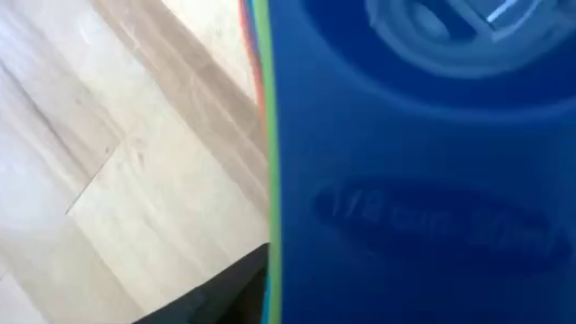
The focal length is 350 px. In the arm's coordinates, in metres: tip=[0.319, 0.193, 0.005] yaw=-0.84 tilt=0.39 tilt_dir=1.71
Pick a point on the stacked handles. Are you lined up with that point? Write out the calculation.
Stacked handles: at (293, 269)
Where the gripper would land: (351, 256)
Gap right in the picture ≈ 0.004 m
Gap up in the picture ≈ 0.015 m, after correcting for the viewing angle (in raw pixels, the point is below the landing spot)
Picture right, in the arm's axes = (cos(yaw), sin(yaw)) = (cos(-0.84), sin(-0.84)) = (0.667, -0.745)
Picture up, in the arm's axes = (-sin(yaw), cos(yaw)) = (0.745, 0.667)
Move = gap right × picture right + gap up × picture up = 0.004 × (0.667, -0.745) + 0.015 × (0.745, 0.667) = (0.014, 0.007) m
Goal = tip + move = (0.319, 0.193) + (0.014, 0.007) = (0.333, 0.200) m
Distance to move = √(0.014² + 0.007²) = 0.016 m
Lined up (within 0.02 m)? 0.016 < 0.02, so yes
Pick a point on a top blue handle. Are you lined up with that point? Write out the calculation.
Top blue handle: at (424, 226)
Where the gripper would land: (351, 256)
Gap right in the picture ≈ 0.023 m
Gap up in the picture ≈ 0.022 m
Picture right, in the arm's axes = (cos(yaw), sin(yaw)) = (cos(-0.84), sin(-0.84)) = (0.667, -0.745)
Picture up, in the arm's axes = (-sin(yaw), cos(yaw)) = (0.745, 0.667)
Move = gap right × picture right + gap up × picture up = 0.023 × (0.667, -0.745) + 0.022 × (0.745, 0.667) = (0.032, -0.002) m
Goal = tip + move = (0.319, 0.193) + (0.032, -0.002) = (0.351, 0.191) m
Distance to move = √(0.032² + (-0.002)²) = 0.032 m
Lined up (within 0.02 m)? 0.032 ≥ 0.02, so no
